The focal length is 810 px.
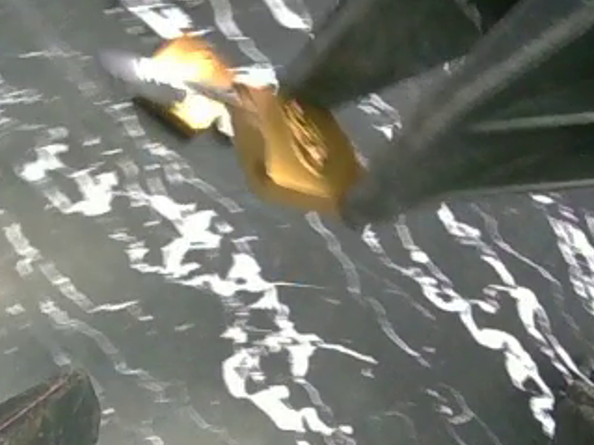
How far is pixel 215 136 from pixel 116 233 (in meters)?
0.083

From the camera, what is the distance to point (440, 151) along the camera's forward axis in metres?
0.194

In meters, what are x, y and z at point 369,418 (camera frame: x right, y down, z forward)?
(0.039, 0.105, 0.424)

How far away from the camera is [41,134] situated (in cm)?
38.4

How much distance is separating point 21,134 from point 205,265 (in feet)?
0.343

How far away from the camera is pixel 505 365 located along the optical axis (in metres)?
0.493

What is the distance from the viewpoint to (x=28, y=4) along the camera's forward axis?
40.5 centimetres

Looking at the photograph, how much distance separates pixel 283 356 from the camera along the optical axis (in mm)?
409

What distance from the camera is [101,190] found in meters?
0.389

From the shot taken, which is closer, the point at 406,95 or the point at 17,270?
the point at 17,270

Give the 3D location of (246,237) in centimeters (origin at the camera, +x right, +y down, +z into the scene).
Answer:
(-2.6, 0.8, 42.3)

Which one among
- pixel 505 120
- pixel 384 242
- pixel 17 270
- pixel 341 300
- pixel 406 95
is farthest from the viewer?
pixel 406 95

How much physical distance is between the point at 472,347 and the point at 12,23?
308 mm

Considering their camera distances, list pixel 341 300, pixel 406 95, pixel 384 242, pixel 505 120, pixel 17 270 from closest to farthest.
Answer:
pixel 505 120
pixel 17 270
pixel 341 300
pixel 384 242
pixel 406 95

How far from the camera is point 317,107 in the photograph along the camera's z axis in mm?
222

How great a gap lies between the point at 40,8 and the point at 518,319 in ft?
1.097

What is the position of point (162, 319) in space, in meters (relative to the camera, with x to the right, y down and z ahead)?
(-0.063, 0.046, 0.382)

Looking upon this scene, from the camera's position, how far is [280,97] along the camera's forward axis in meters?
0.215

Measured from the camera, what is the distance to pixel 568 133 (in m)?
0.209

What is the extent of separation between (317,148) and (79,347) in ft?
0.633

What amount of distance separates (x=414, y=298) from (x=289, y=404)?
0.112 meters

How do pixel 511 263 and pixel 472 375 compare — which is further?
pixel 511 263

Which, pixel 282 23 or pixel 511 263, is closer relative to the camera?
pixel 282 23
